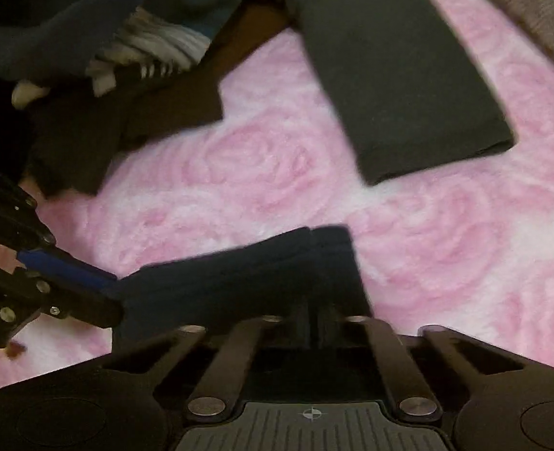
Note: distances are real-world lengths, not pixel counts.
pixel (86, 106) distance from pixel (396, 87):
20 cm
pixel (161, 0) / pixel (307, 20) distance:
10 cm
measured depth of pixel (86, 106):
21 cm
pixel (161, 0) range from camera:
20 cm
